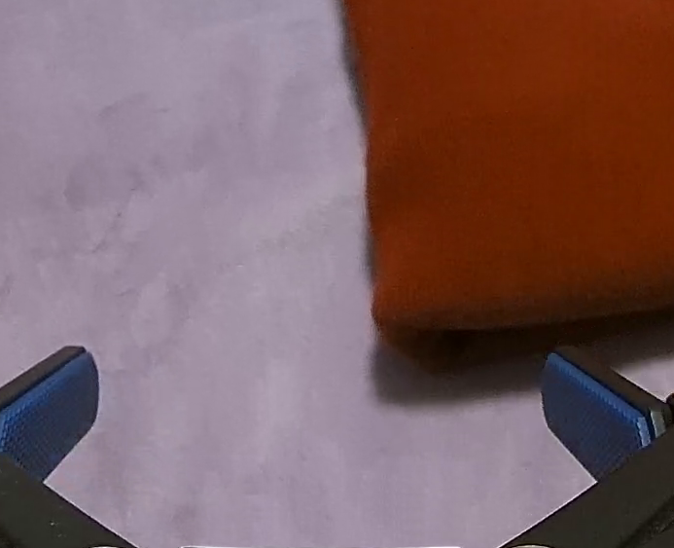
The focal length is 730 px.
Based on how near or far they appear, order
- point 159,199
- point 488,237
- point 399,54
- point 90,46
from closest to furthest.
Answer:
point 488,237 → point 399,54 → point 159,199 → point 90,46

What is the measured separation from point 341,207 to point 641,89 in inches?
5.11

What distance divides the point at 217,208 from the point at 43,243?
82 millimetres

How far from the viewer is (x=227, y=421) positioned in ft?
0.833

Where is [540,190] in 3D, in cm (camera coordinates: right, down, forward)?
(6.9, -2.7, 23.8)

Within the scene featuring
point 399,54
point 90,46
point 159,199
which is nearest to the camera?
point 399,54

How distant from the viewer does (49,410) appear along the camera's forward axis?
0.382 ft

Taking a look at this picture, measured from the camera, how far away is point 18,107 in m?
0.360

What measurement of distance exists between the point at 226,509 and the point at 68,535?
0.569ft

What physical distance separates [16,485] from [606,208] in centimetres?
20.6

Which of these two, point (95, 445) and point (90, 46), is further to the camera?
point (90, 46)

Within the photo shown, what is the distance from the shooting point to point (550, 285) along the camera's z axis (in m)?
0.227

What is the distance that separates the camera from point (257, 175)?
1.037ft

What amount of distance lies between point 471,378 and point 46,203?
8.12 inches

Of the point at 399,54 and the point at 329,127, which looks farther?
the point at 329,127

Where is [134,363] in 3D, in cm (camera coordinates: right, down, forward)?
(-7.7, 3.5, 27.1)

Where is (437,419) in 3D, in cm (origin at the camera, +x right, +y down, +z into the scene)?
(3.4, 5.0, 24.6)

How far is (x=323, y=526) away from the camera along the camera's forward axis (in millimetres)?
229

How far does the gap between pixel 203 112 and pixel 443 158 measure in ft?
0.468

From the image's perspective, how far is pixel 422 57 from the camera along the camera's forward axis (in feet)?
0.884

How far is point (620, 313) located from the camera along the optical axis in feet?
0.772

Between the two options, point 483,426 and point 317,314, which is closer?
point 483,426

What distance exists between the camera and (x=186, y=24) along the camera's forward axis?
381mm
